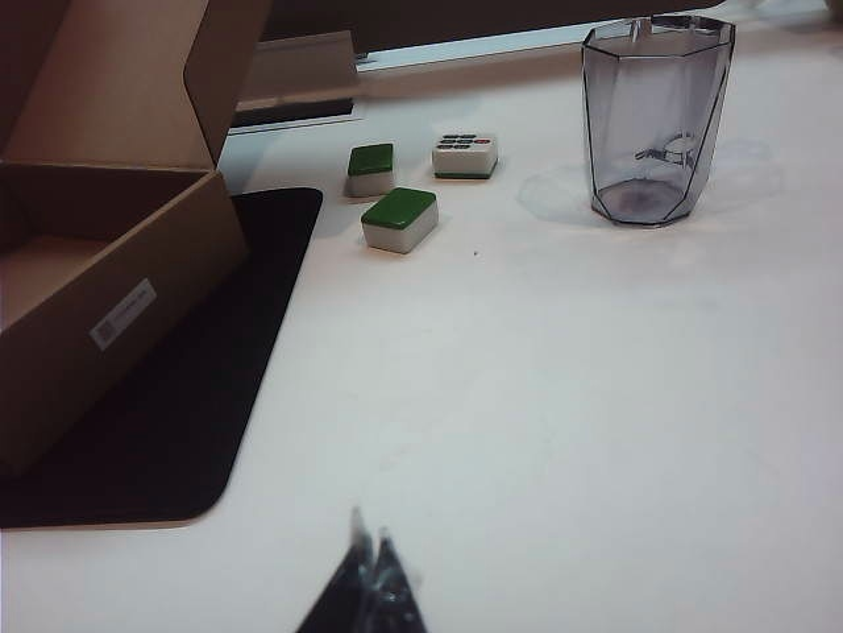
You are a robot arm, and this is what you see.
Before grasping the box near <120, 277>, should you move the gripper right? No.
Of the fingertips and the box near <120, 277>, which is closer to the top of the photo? The box near <120, 277>.
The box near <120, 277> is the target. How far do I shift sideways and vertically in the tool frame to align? 0.146 metres left, 0.056 metres down.
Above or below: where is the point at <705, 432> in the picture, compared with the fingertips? Above.
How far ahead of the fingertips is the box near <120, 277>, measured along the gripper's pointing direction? 0.195 metres.
